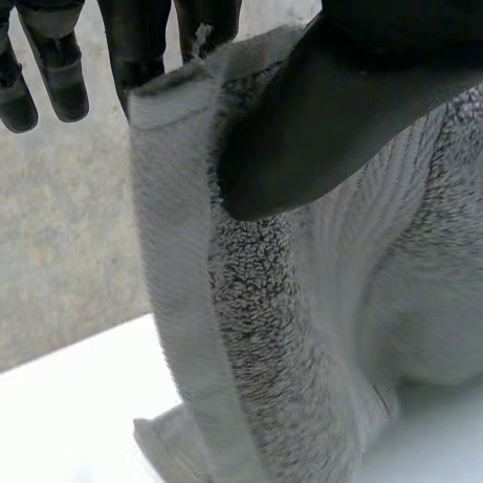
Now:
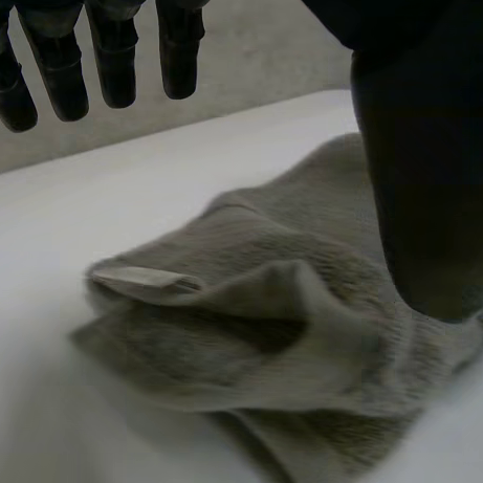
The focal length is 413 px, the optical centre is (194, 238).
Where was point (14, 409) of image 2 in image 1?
out of view
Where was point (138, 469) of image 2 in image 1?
out of view
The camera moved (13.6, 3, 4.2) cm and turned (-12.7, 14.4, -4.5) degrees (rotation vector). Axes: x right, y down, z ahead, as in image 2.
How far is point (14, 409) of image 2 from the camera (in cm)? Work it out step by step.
Match in image 1: out of view, so can't triangulate
Depth by eye ≈ 20.7 cm
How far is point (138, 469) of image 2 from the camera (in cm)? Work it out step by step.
Match in image 1: out of view, so can't triangulate
Depth by eye ≈ 17.0 cm
